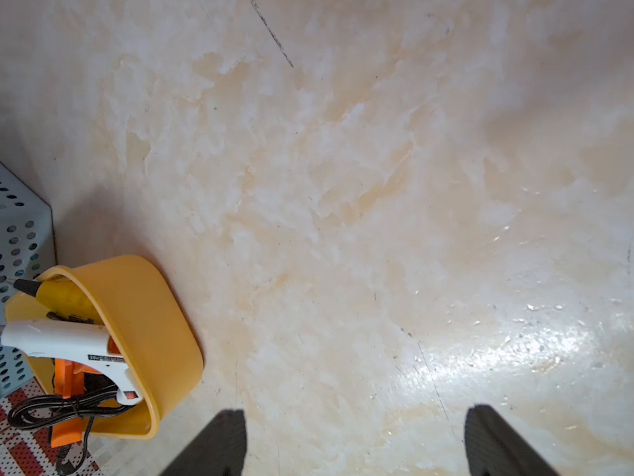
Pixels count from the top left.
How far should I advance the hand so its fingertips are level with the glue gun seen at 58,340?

13.9 centimeters

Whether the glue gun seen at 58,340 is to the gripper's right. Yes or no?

no

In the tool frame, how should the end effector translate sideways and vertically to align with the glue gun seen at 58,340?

23.9 centimeters left; 8.9 centimeters down

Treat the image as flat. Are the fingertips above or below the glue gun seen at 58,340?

below

